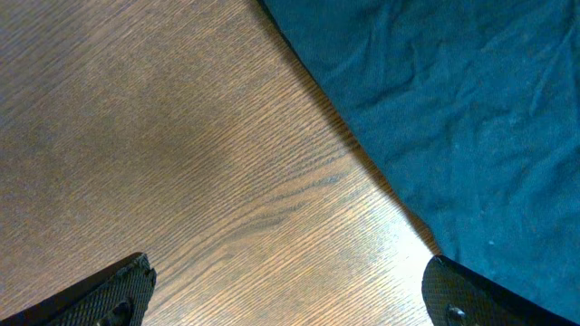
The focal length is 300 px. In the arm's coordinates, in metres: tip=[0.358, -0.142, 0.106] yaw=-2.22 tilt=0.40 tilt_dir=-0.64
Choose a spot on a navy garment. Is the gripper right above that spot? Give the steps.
Navy garment: pixel (446, 75)
Spot straight below the gripper: (288, 205)
Gap right in the picture ~ 0.101 m
Gap up in the picture ~ 0.088 m
Picture right, in the arm's axes = (cos(yaw), sin(yaw)) = (cos(-2.22), sin(-2.22)) = (-0.605, -0.797)
Picture up, in the arm's axes = (-sin(yaw), cos(yaw)) = (0.797, -0.605)
Move = gap right * picture right + gap up * picture up = 0.101 * (-0.605, -0.797) + 0.088 * (0.797, -0.605) = (0.009, -0.134) m
New position = tip + move = (0.358, -0.142) + (0.009, -0.134) = (0.367, -0.276) m
Distance to move = sqrt(0.009**2 + (-0.134)**2) = 0.134 m
Lined up (within 0.02 m)? 0.134 >= 0.02, so no
